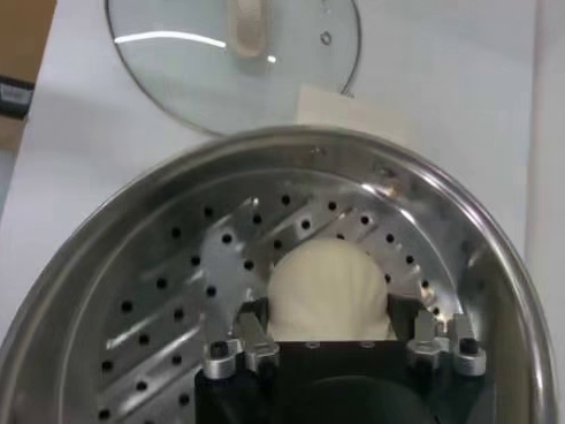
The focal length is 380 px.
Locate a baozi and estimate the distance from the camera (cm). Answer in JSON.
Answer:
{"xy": [328, 286], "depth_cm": 21.8}

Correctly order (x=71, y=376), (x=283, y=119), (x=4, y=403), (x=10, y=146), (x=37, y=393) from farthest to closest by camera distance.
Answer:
(x=10, y=146), (x=283, y=119), (x=71, y=376), (x=37, y=393), (x=4, y=403)

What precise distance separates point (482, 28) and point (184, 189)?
47.0 cm

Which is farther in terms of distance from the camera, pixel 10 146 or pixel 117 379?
pixel 10 146

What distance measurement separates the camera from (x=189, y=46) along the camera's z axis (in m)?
0.43

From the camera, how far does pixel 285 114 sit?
434 millimetres

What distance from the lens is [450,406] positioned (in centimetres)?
13.0

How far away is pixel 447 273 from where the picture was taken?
0.27 metres

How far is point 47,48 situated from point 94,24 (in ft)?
0.17

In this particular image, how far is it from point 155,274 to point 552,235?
0.47m

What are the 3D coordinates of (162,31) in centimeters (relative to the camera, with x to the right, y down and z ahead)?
(-13.0, -19.6, 42.9)

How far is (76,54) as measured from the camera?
1.360ft

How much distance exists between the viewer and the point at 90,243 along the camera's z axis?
0.19 meters

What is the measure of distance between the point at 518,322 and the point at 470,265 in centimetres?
4.6

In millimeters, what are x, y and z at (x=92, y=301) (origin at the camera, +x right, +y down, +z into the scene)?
(-112, 53, 234)

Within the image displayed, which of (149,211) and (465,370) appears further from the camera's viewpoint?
(149,211)

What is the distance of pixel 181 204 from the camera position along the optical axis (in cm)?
25.6

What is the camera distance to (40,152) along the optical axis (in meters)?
0.40
